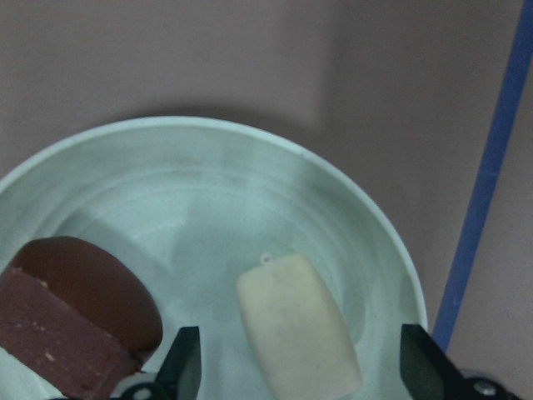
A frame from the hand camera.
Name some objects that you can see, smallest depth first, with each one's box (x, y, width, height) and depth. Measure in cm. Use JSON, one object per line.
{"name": "brown oval object", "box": [0, 237, 162, 163], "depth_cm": 13.0}
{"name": "white rectangular block", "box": [237, 254, 125, 146], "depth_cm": 16.1}
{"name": "light green plate", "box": [0, 118, 426, 282], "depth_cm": 16.6}

